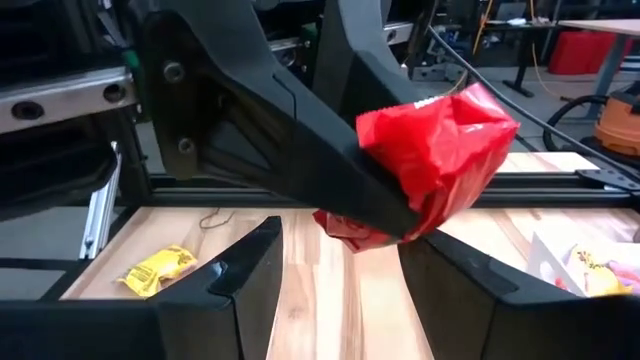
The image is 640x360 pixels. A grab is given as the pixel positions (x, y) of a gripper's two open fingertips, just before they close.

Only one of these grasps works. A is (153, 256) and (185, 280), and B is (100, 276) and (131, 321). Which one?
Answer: A

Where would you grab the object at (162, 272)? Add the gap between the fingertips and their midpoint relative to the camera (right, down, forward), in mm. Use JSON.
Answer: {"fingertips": [[126, 295], [189, 250]], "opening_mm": 82, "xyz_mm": [-180, 107, 372]}

